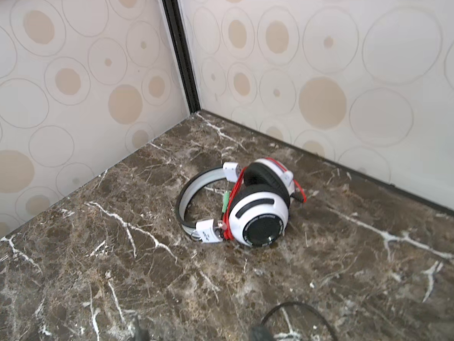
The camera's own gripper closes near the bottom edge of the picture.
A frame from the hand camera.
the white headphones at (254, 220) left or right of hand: Right.
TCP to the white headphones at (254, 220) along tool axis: 27 cm.
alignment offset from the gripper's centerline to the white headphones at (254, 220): Right by 8 cm, down by 13 cm.
